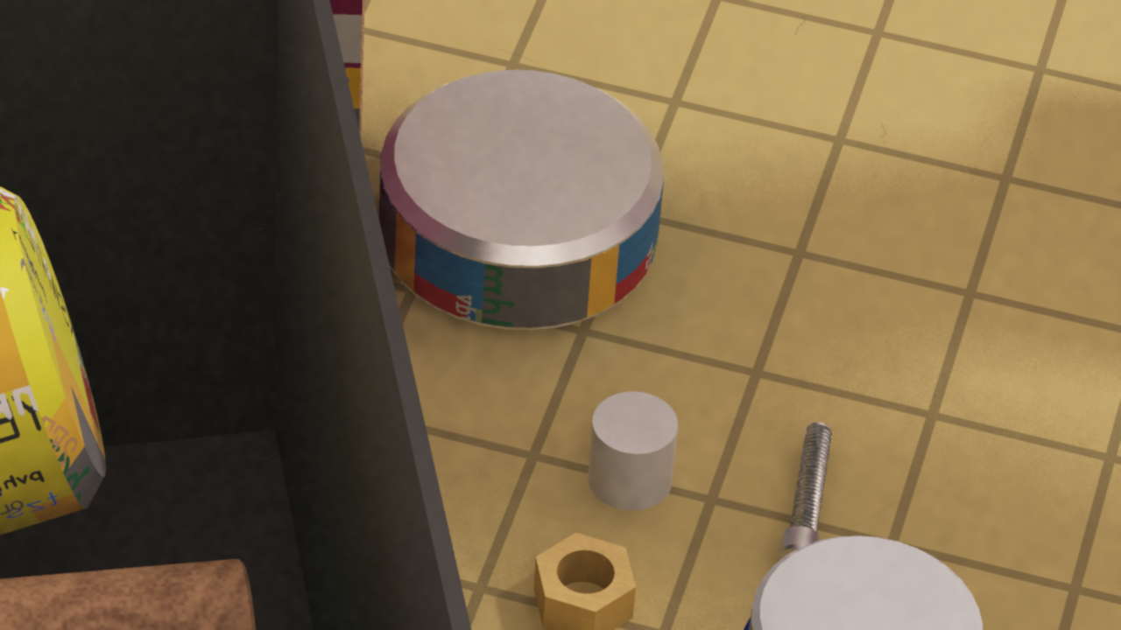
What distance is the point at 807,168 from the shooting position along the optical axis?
1.336 meters

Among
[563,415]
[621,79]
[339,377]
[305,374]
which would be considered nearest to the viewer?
[339,377]

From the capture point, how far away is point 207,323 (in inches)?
47.46

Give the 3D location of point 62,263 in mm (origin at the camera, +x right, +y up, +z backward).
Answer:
(-137, 14, -1178)

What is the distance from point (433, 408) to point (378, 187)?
0.310ft

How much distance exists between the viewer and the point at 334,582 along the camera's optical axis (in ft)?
3.686

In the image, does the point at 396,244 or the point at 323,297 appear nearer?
the point at 323,297

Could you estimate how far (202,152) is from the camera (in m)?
1.158

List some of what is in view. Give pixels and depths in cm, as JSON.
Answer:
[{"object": "cap", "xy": [632, 451], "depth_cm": 121.4}, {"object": "nut", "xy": [588, 568], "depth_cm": 120.6}]

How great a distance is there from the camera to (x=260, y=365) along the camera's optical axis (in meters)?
1.222

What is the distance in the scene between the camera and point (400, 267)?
1.281 meters

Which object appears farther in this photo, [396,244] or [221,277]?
[396,244]

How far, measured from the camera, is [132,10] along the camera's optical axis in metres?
1.118

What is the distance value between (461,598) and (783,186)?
0.437 metres

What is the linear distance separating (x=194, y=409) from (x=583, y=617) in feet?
0.431

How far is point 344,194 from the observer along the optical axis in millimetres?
1021

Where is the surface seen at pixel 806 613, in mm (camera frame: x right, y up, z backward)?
(62, -75, -1080)

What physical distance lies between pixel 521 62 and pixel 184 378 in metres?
0.198
